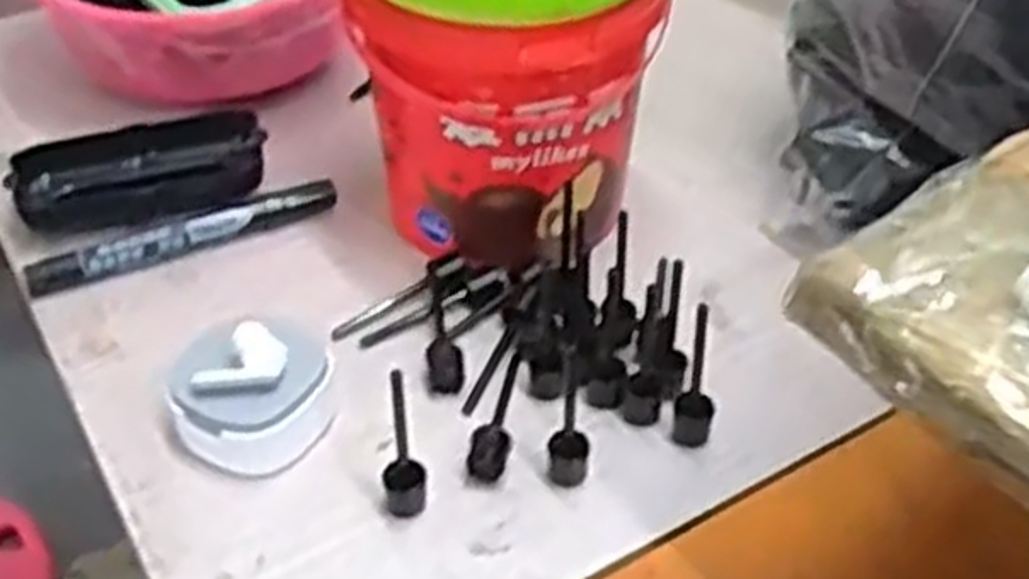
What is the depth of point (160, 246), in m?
0.528
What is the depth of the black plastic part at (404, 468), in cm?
40.7
